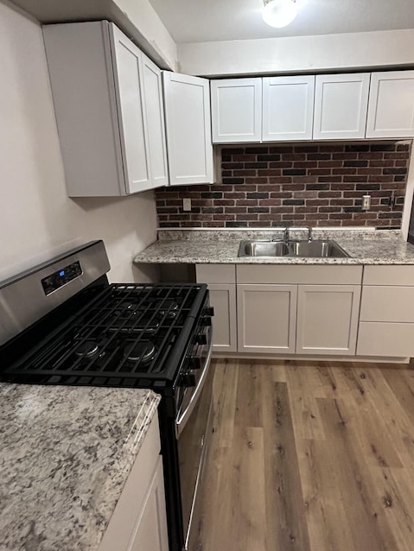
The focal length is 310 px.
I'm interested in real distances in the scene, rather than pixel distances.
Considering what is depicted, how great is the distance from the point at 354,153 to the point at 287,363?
5.93 ft

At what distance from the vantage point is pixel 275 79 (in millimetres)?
2077

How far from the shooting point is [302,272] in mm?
2196

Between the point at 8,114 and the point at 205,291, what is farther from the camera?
the point at 205,291

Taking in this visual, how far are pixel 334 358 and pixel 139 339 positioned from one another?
186 centimetres

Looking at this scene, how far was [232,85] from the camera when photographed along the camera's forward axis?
214 centimetres

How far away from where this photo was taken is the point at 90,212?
1.69m

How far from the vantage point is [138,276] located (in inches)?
94.8

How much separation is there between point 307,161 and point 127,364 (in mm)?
2218

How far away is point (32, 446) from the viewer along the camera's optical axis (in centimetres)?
79

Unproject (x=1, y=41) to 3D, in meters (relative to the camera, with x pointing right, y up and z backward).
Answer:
(-0.74, 0.84, -1.08)

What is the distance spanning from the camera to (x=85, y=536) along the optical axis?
1.97 feet

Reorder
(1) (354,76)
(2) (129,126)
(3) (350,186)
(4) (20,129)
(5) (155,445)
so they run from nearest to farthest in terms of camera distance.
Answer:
(5) (155,445), (4) (20,129), (2) (129,126), (1) (354,76), (3) (350,186)

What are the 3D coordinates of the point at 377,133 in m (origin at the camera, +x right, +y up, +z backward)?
(1.23, 1.03, -2.08)

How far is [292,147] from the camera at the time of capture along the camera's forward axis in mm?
2493

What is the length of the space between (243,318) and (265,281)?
34 cm

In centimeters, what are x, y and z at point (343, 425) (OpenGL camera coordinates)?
(82, -88, -192)

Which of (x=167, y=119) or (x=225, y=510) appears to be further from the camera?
(x=167, y=119)

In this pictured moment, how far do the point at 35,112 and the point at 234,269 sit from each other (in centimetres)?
150

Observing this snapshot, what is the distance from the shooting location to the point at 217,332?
2486mm

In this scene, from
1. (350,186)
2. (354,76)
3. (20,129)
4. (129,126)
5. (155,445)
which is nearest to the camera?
(155,445)

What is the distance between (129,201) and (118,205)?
0.63 ft
